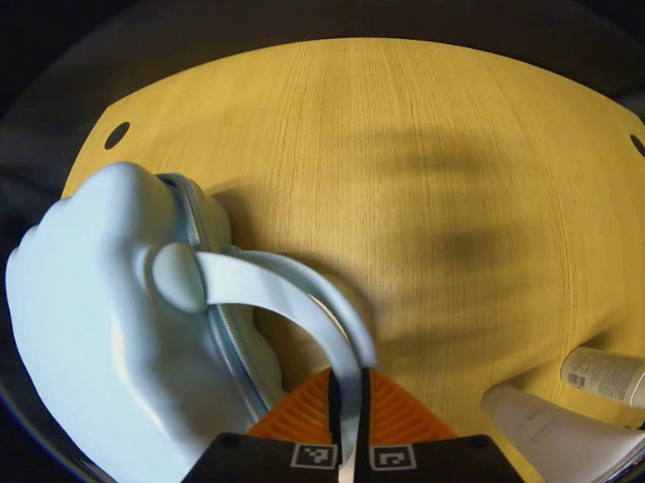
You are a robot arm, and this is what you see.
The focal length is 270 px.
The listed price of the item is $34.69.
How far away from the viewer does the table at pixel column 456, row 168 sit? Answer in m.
About 0.187 meters
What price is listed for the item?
$34.69
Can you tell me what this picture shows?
A gripper with orange ribbed fingers is at the handles of a puffy light blue zippered bag on a wood-grain table, with two pale containers at the lower right.
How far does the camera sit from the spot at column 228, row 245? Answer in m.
About 0.174 meters
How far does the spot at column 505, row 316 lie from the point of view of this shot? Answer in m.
About 0.154 meters
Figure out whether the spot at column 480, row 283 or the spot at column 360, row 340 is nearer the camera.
The spot at column 360, row 340
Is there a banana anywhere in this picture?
No, there is no banana in view.
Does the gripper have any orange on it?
Yes, its ribbed fingers.
